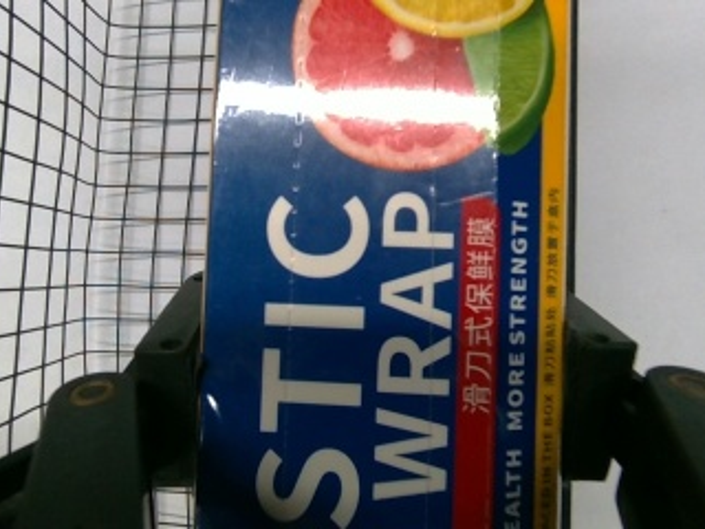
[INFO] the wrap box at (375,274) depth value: 0.06 m
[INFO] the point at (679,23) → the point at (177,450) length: 0.20 m
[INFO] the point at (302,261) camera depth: 0.06 m
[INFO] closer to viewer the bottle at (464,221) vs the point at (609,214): bottle not found
